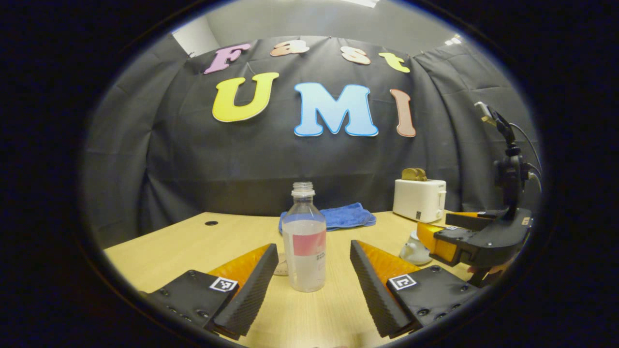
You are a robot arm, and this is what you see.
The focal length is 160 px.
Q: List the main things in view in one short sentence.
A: A clear bottle, a blue cloth, a white toaster, black and orange gripper fingers, a second robotic device and colourful letters on a black curtain are in view.
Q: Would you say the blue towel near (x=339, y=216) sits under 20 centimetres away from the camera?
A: no
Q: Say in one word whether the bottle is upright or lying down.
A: Upright
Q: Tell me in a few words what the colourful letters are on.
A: The black curtain
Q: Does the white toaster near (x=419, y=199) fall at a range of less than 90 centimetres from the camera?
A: yes
